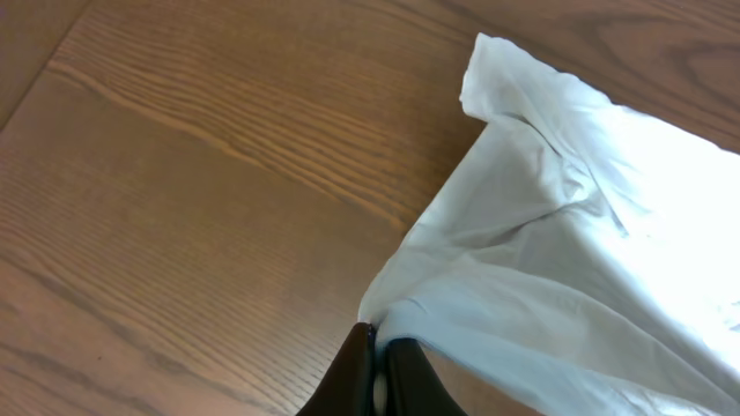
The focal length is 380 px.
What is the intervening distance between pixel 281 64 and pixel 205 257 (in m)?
0.21

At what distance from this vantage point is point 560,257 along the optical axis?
30.8 cm

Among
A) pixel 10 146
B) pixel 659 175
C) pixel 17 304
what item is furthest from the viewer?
pixel 10 146

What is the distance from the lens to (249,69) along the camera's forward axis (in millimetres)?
388

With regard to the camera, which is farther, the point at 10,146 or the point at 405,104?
the point at 10,146

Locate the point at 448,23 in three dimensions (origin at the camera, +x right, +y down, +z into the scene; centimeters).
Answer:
(7.5, -18.6, 37.4)

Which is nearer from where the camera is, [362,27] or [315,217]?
[315,217]

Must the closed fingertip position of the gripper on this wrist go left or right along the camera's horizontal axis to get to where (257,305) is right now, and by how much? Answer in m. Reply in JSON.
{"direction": "left", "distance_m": 0.102}

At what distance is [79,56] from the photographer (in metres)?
0.41

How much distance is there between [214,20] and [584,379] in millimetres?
489

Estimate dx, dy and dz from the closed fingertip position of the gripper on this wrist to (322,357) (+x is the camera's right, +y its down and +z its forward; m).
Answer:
(-0.042, 0.092, 0.222)

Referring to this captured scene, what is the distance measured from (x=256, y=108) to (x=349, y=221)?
15.3 centimetres

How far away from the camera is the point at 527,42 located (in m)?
0.36

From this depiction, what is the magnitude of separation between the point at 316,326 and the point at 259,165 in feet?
0.53

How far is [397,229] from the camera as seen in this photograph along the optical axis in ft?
1.10

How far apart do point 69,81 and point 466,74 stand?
0.42 m

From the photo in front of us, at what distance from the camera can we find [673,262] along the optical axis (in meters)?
0.30

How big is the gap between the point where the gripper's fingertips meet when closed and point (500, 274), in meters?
0.24

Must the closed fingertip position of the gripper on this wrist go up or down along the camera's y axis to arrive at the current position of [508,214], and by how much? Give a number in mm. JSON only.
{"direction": "up", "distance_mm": 29}

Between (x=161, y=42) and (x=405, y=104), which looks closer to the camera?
(x=405, y=104)

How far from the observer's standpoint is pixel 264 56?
0.39 metres

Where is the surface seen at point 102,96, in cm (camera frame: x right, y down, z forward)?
(-29.1, -12.1, 40.0)

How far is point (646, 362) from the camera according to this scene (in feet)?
0.93

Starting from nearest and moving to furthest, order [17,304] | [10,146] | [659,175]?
[659,175]
[17,304]
[10,146]

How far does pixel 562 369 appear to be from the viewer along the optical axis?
28.4 cm

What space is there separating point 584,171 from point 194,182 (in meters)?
0.36

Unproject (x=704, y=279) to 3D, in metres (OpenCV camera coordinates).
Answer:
(0.261, 0.055, 0.292)
